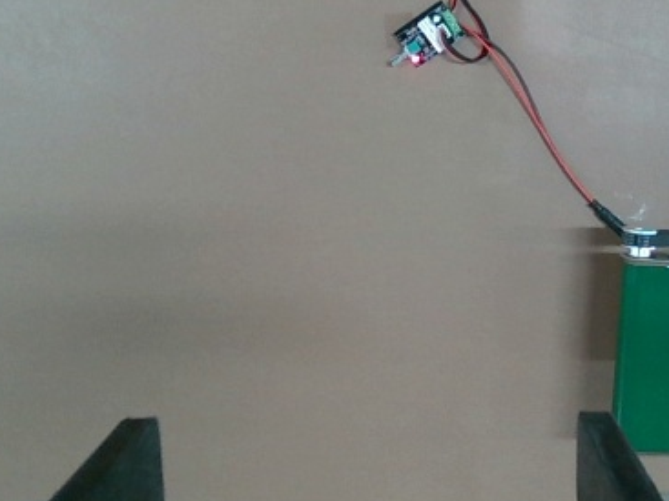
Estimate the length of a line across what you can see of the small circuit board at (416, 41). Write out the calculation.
Actual size ~ 6.0 cm
Edge pixels: (394, 56), (454, 18)
Size in the image = sqrt((454 - 394)**2 + (56 - 18)**2) = 71 px
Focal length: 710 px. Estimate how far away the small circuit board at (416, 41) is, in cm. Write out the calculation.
Distance from the camera = focal length * actual size / size in the image = 710 * 6.0 / 71 = 60.0 cm
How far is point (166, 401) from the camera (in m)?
0.611
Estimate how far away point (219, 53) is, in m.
0.594
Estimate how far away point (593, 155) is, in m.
0.611
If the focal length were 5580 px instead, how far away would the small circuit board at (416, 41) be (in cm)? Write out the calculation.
Distance from the camera = focal length * actual size / size in the image = 5580 * 6.0 / 71 = 471.5 cm
